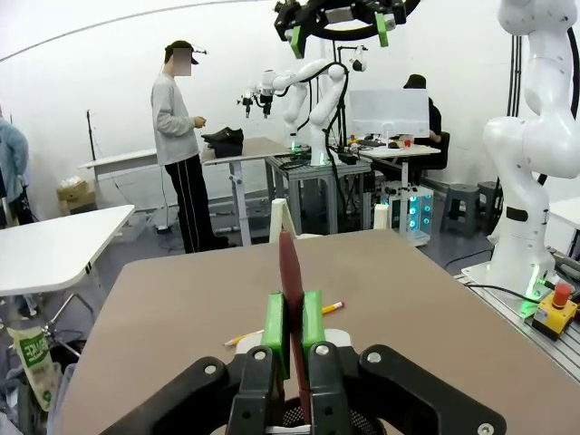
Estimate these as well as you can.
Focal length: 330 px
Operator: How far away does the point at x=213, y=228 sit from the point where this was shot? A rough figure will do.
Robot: About 128 in.
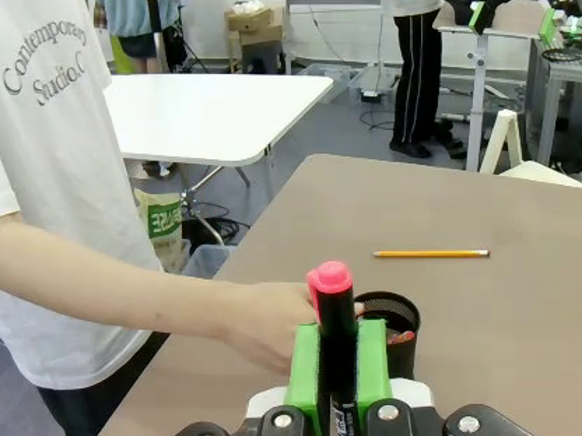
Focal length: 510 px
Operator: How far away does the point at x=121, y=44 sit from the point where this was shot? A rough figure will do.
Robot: About 115 in.
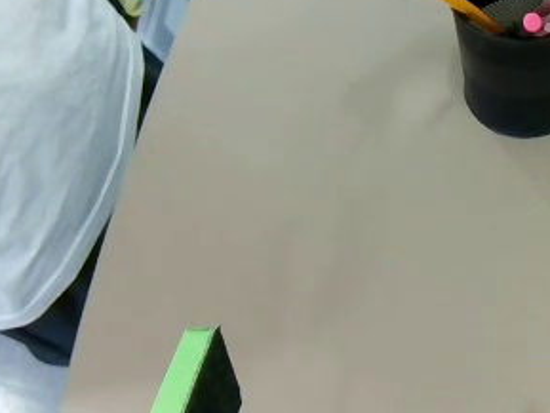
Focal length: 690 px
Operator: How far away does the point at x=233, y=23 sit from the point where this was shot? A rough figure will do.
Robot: About 21 in.
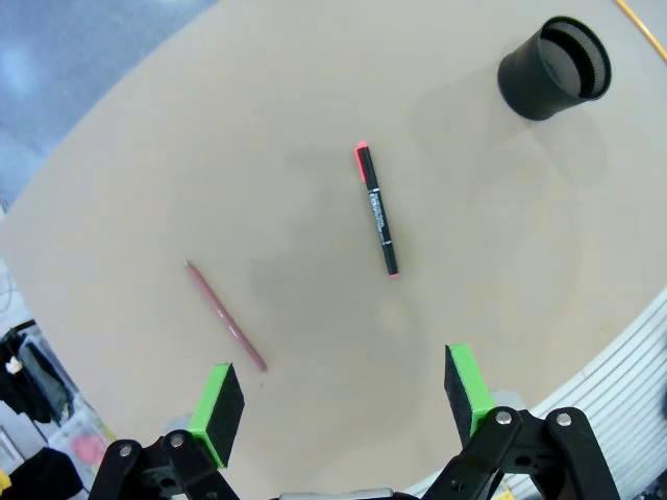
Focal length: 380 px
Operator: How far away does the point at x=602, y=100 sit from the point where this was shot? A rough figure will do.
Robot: About 14 in.
